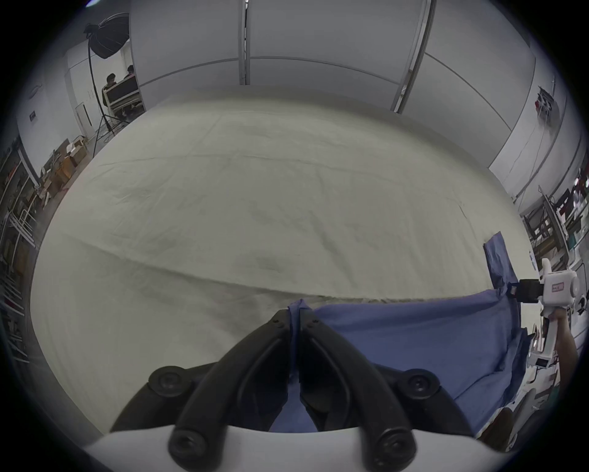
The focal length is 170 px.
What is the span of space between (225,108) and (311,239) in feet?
1.490

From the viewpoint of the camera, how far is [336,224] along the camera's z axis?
203 mm

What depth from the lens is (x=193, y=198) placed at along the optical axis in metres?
0.202

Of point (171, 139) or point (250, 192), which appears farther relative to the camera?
point (171, 139)

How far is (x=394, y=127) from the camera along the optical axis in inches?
16.83

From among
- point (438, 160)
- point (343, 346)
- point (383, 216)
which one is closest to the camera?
point (343, 346)

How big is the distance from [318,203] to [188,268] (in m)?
0.170

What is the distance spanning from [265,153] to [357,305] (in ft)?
0.833

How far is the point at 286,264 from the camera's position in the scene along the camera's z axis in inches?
6.78

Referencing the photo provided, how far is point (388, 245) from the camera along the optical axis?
7.71 inches

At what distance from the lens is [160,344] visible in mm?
113

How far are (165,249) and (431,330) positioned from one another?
1.040ft

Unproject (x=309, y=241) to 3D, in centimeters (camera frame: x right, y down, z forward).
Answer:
(1.6, 0.5, 18.8)

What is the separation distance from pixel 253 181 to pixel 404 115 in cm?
122.4

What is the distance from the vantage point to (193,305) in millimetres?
139

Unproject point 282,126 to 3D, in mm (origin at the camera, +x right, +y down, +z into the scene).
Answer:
(-27, -233, 320)

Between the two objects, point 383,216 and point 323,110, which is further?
point 323,110

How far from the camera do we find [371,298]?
0.162 meters

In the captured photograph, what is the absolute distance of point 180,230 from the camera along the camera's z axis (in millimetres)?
177

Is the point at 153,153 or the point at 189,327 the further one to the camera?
the point at 153,153

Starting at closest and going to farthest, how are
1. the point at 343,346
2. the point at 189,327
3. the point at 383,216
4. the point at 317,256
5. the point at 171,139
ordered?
the point at 343,346 → the point at 189,327 → the point at 317,256 → the point at 383,216 → the point at 171,139

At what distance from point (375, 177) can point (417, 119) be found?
44.28 inches

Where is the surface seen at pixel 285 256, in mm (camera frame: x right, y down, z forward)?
(-9, 20, 176)
